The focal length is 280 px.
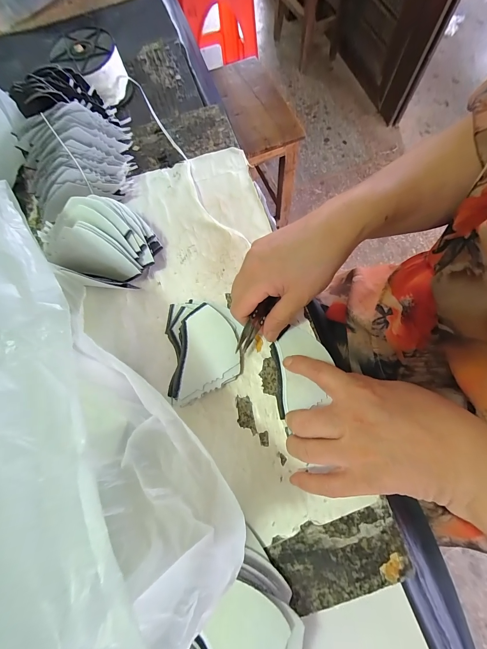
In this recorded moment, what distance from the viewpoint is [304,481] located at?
23.4 centimetres

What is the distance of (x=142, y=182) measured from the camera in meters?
0.373

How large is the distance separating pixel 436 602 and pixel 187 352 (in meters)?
0.410

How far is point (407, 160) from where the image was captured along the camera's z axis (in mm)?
253

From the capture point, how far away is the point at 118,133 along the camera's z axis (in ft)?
1.173

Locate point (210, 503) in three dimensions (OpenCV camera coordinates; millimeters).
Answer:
(-20, 107, 166)

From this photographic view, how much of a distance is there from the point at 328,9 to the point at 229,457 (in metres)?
2.175

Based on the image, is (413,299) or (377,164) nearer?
(413,299)

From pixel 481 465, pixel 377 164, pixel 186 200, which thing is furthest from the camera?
pixel 377 164

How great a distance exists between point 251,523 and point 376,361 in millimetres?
228

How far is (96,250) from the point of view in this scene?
286mm

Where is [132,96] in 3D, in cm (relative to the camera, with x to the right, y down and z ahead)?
(-17.4, -35.5, 43.2)

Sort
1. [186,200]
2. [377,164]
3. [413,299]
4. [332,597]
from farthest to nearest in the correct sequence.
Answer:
[377,164], [186,200], [413,299], [332,597]

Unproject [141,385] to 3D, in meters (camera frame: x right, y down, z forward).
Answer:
(-0.075, 0.045, 0.204)

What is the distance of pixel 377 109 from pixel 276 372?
1.665m

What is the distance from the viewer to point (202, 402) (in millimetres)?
277

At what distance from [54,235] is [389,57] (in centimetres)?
160.6

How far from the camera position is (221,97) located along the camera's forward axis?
2.471ft

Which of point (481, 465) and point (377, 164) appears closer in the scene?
point (481, 465)

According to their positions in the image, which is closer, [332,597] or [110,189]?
[332,597]

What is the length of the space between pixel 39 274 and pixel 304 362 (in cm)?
21.7

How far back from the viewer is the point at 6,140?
322 millimetres

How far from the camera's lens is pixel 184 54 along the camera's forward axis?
463 mm
